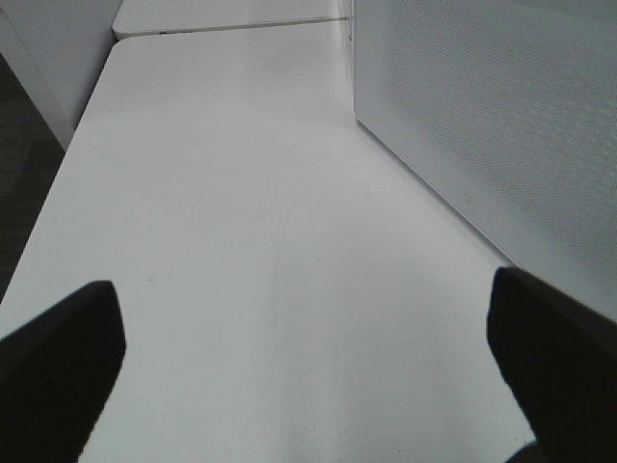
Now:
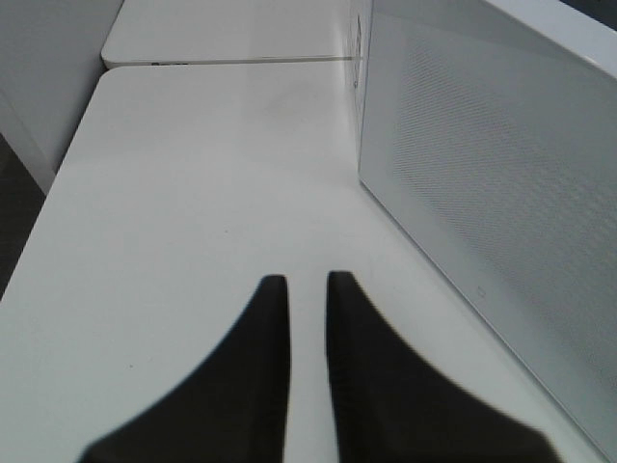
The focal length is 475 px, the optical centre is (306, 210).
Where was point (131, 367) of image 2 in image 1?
[151, 281]
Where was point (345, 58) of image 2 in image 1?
[341, 18]
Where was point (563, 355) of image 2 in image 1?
[542, 240]
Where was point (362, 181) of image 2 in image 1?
[357, 119]
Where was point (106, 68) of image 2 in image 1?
[117, 39]
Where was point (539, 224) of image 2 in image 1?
[511, 112]
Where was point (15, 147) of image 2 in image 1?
[38, 103]
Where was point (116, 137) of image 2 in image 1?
[128, 97]
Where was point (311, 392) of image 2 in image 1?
[315, 294]
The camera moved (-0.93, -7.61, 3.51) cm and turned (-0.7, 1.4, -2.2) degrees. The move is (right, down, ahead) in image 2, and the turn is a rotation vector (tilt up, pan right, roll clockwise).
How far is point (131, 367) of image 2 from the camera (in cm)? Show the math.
Match in image 1: (151, 281)
Lens distortion: small
Without the rotation = (151, 281) rotated by (0.7, -1.4, 2.2) degrees = (136, 269)
Shift in y = 269 − 367 = -98 px
Pixels from centre = 269 − 210 = 59 px
Depth = (focal length × move down − pixels from centre × move ahead) / shift = (475 × (-7.61) − 59 × 3.51) / (-98) = (-3614.75 − 207.09) / (-98) = -3821.84 / (-98) = 39.0 cm
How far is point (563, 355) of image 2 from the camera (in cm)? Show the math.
Match in image 1: (542, 240)
Lens distortion: small
Without the rotation = (542, 240) rotated by (0.7, -1.4, 2.2) degrees = (526, 243)
Shift in y = 243 − 355 = -112 px
Pixels from centre = 243 − 210 = 33 px
Depth = (focal length × move down − pixels from centre × move ahead) / shift = (475 × (-7.61) − 33 × 3.51) / (-112) = (-3614.75 − 115.83) / (-112) = -3730.58 / (-112) = 33.3 cm
